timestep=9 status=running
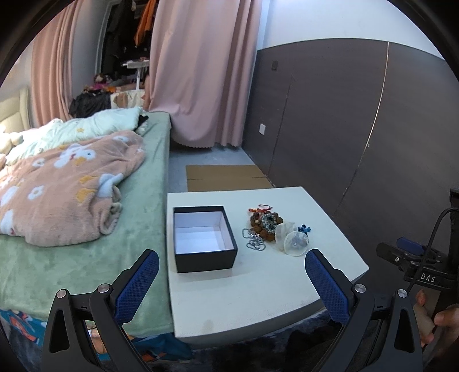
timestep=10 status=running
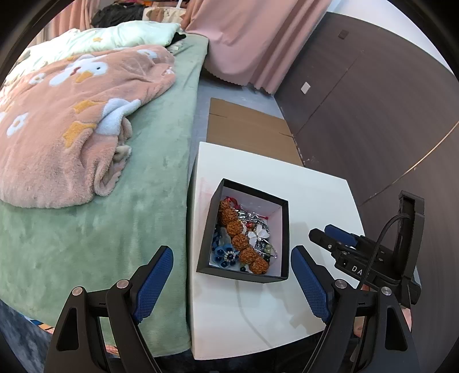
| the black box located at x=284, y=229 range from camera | 9.0 inches |
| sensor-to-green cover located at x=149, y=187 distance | 9.6 inches |
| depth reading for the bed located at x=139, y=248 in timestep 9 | 11.8 inches |
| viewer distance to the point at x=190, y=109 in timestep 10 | 14.7 inches |
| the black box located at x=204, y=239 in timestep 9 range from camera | 13.6 inches |
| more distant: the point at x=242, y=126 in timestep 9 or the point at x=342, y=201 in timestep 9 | The point at x=242, y=126 in timestep 9 |
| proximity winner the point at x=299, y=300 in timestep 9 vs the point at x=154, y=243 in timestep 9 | The point at x=299, y=300 in timestep 9 |
